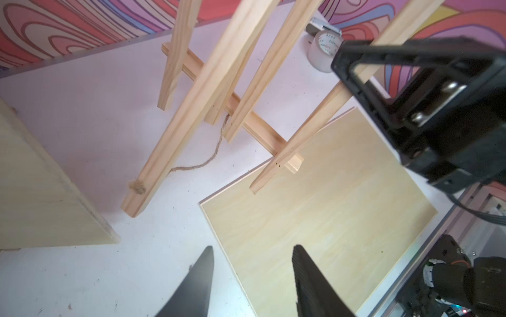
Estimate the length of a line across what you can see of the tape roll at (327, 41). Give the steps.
Real size ≈ 10.6 cm
Edges: (317, 69), (330, 31)
Size in the image = √((330 − 317)² + (69 − 31)²) = 40 px
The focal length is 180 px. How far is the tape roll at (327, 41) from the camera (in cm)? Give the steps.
Depth = focal length × real size / size in the image = 180 × 10.6 / 40 = 47.7 cm
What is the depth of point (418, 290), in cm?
34.3
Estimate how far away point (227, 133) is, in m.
0.23
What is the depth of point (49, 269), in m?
0.26
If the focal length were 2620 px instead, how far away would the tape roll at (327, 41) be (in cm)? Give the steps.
Depth = focal length × real size / size in the image = 2620 × 10.6 / 40 = 694.3 cm
